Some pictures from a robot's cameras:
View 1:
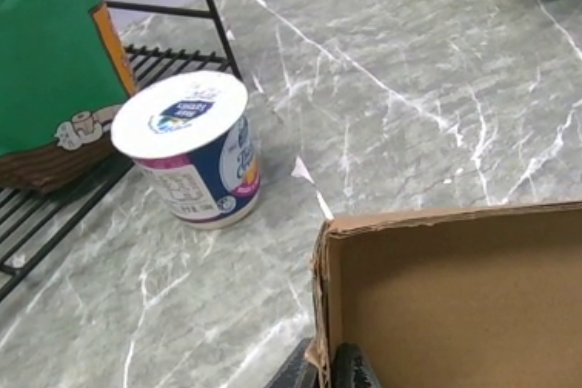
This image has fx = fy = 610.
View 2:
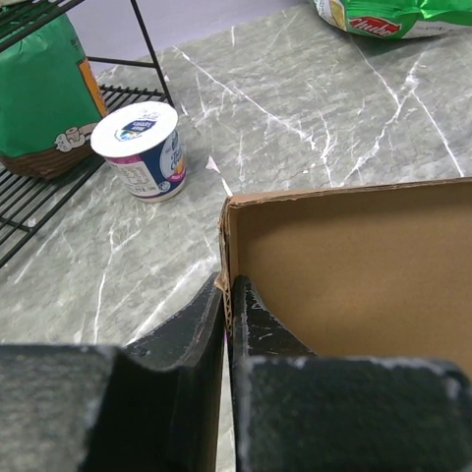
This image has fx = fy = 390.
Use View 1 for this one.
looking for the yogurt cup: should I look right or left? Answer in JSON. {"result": "left"}
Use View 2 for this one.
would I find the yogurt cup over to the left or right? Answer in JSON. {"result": "left"}
